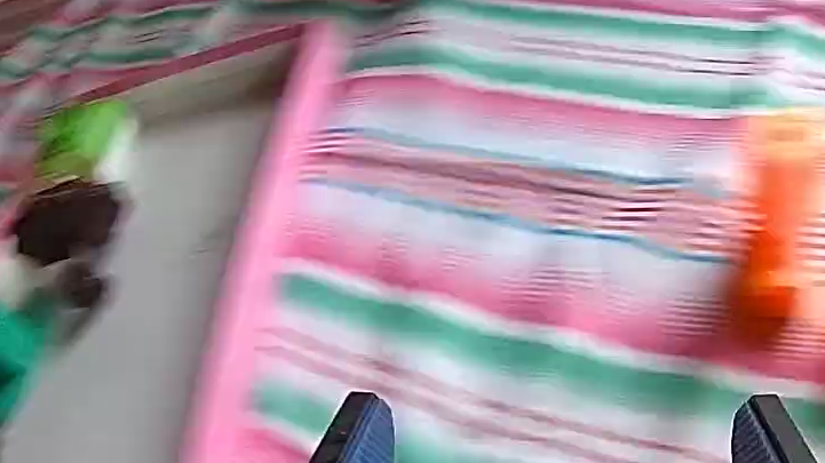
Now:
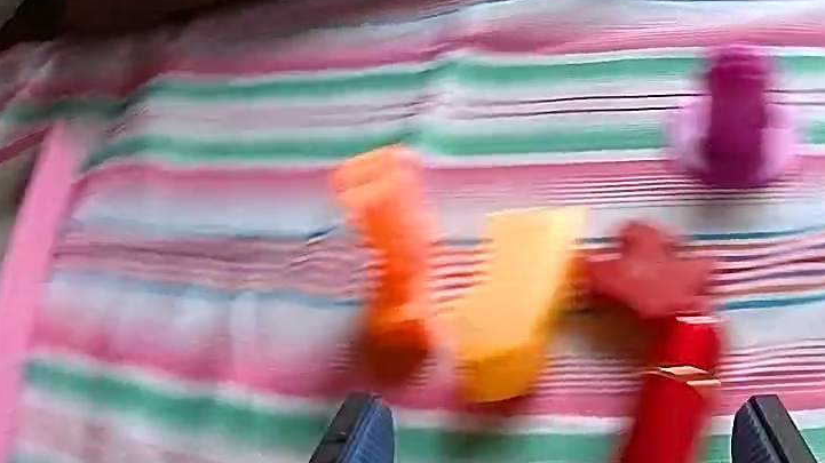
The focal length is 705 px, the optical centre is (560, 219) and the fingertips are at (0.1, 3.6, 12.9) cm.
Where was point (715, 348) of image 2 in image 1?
out of view
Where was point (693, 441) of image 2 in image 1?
out of view
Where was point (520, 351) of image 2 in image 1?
out of view
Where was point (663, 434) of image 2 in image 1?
out of view
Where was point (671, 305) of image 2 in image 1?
out of view
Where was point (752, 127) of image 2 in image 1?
out of view
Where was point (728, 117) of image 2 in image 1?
out of view
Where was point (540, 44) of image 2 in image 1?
out of view
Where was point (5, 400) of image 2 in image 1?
[252, 313]
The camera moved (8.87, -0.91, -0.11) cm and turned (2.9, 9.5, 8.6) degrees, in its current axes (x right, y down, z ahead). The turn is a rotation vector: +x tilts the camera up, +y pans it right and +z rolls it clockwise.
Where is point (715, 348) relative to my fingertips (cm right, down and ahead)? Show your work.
In image 1: out of view, so can't triangulate
Estimated depth ≈ 19.9 cm
Right of the camera = (x − centre x) × depth / focal length = (715 − 560) × 19.9 / 705 = 4.4 cm
Down from the camera = (y − centre y) × depth / focal length = (348 − 219) × 19.9 / 705 = 3.6 cm
Offset = (right, down, depth) − fingertips = (4.4, 3.6, 19.9) − (0.1, 3.6, 12.9) = (4.3, 0.0, 7.0) cm
Between the fingers? no
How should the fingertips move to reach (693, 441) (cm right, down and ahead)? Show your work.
In image 1: out of view, so can't triangulate
Estimated depth ≈ 18.2 cm
Right of the camera ≈ 3.6 cm
Down from the camera ≈ 6.0 cm
Offset = (right, down, depth) − fingertips = (3.6, 6.0, 18.2) − (0.1, 3.6, 12.9) = (3.5, 2.4, 5.3) cm
Between the fingers? no
